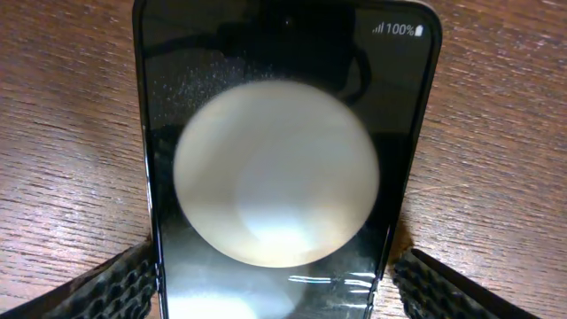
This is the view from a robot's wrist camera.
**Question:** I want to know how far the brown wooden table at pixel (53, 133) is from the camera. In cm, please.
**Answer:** Its depth is about 8.4cm.

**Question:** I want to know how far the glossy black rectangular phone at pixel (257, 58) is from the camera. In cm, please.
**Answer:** Its depth is about 7.3cm.

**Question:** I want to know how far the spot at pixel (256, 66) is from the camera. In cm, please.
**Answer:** Its depth is about 7.3cm.

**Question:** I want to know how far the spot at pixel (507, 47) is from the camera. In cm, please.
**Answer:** Its depth is about 7.5cm.

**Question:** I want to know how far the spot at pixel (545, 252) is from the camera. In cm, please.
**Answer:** Its depth is about 9.6cm.

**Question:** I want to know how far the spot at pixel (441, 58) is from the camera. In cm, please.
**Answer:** Its depth is about 7.6cm.

